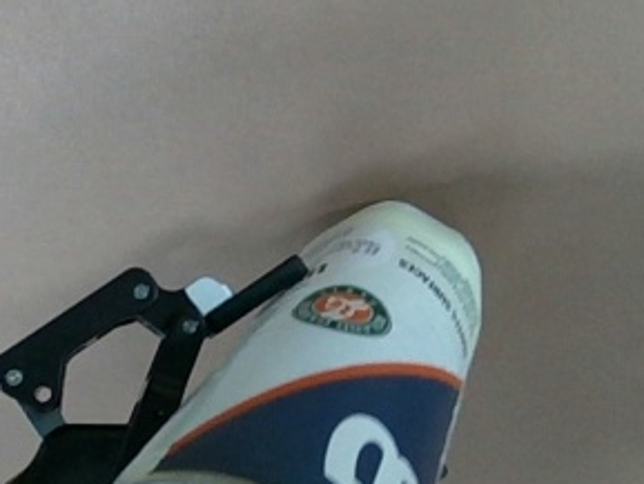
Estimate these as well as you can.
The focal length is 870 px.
**Question:** What distance separates the can @ x=342, y=436 from the camera?
**Answer:** Approximately 19.6 cm.

**Question:** How far does the camera sit from the point at x=580, y=10?
**Answer:** Maybe 32.2 cm.

**Question:** Estimate the camera's range to the point at x=368, y=380.
**Answer:** Approximately 21.9 cm.

**Question:** what depth is the point at x=618, y=273 at
**Answer:** That's 35.1 cm.

**Question:** For this image, determine the depth of the point at x=177, y=373.
**Answer:** Roughly 27.2 cm from the viewpoint.

**Question:** What is the Euclidean distance between the point at x=569, y=248 and the can @ x=342, y=436?
**Answer:** About 18.5 cm.

